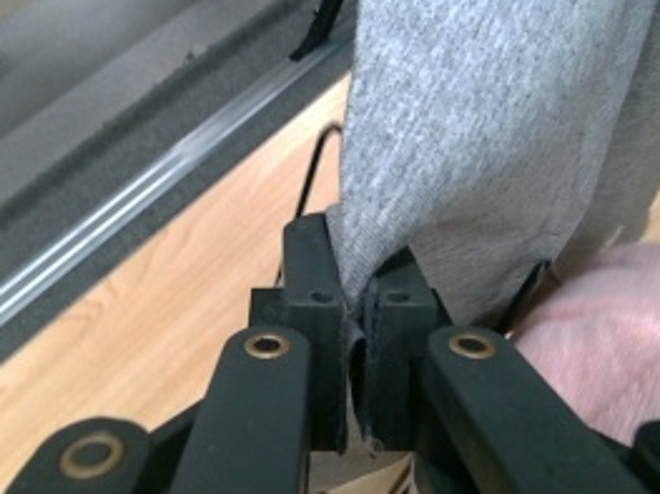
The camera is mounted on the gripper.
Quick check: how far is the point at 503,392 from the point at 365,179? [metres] 0.040 m
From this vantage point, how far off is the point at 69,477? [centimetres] 5.3 cm
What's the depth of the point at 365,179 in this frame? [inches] 3.6 in
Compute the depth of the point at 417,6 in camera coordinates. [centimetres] 9.1 cm
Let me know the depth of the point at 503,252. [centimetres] 16.3 cm
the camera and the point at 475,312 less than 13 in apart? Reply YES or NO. YES
